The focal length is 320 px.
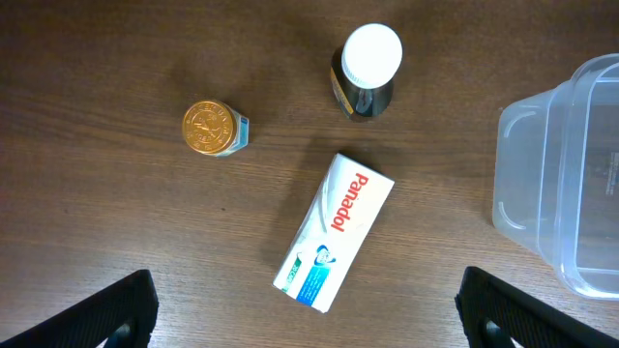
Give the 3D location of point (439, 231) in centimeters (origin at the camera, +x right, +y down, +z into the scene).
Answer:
(11.2, 4.9, 27.3)

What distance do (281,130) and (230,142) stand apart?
59 millimetres

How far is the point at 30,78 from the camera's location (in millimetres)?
287

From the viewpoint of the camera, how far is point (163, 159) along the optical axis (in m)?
0.284

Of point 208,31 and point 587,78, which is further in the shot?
point 208,31

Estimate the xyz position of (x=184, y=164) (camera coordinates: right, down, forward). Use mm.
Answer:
(-114, -9, 283)

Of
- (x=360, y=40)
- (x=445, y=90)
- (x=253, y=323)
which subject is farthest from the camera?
(x=253, y=323)

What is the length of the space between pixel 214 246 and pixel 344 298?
0.127 metres

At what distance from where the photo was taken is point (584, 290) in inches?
6.89

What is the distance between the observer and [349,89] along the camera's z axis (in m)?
0.194

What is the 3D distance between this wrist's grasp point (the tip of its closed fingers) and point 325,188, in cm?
15.7

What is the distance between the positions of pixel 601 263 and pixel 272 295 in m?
0.287

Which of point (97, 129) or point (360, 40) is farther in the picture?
point (97, 129)

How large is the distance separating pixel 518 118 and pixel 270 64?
0.209 meters

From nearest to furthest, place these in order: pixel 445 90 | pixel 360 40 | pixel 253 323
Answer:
pixel 360 40 → pixel 445 90 → pixel 253 323

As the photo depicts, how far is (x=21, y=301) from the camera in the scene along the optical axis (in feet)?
0.986

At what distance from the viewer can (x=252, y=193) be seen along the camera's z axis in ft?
0.921

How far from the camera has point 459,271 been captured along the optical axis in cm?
27.4

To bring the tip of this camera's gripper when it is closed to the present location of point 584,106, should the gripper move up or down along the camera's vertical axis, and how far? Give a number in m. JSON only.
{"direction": "up", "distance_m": 0.071}

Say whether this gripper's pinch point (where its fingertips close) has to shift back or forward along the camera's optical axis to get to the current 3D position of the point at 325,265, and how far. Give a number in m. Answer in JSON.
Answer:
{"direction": "forward", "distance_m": 0.154}

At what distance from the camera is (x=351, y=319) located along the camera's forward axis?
0.283 metres

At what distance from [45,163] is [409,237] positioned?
1.118ft

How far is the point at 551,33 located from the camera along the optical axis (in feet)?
0.845

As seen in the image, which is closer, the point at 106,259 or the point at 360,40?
the point at 360,40

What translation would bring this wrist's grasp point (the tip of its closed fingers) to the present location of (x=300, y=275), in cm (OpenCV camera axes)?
(-0.7, 4.6, 15.6)

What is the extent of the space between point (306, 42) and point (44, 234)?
30.3 centimetres

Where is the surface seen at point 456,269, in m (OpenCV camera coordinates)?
(0.128, 0.083, 0.274)
